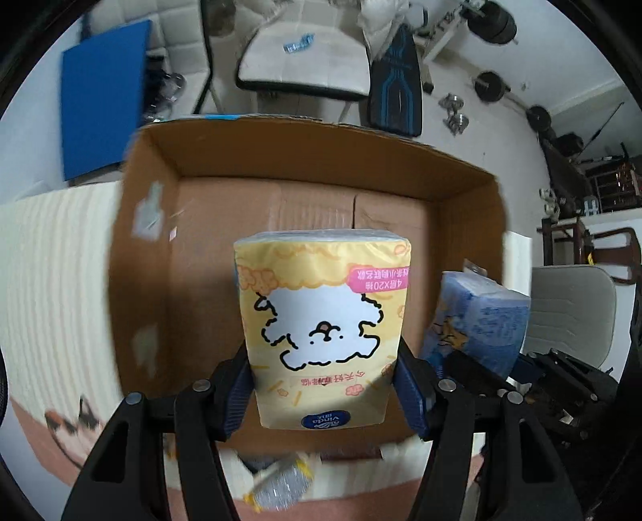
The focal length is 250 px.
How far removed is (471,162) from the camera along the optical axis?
1159 millimetres

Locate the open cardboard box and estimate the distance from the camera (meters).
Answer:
[305, 160], 0.206 meters

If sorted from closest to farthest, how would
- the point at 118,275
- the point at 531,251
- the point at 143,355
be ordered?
the point at 118,275
the point at 143,355
the point at 531,251

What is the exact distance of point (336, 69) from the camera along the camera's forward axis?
0.579 meters

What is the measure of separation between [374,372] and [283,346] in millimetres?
40

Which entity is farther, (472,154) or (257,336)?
(472,154)

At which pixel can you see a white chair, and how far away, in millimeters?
(305, 64), 560 millimeters

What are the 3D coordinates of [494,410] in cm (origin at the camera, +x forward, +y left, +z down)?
(6.2, -6.1, 5.0)

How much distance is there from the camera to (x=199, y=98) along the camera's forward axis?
50.8cm

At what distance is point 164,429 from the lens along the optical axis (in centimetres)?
6.0

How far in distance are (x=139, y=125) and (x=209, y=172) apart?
48.9cm

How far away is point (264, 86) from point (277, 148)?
0.607 metres

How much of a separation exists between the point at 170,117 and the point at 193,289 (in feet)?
1.910

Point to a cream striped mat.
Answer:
[52, 281]

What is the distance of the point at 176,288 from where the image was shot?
0.745 feet

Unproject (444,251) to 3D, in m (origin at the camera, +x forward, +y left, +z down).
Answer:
(0.275, -0.150, -0.025)

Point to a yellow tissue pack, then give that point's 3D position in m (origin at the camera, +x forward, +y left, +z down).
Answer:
[323,325], at (0.088, -0.001, 0.019)

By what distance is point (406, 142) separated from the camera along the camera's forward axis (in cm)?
16.6

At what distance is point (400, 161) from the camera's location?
0.196 metres

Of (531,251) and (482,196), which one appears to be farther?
(531,251)

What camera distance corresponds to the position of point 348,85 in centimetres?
59.0
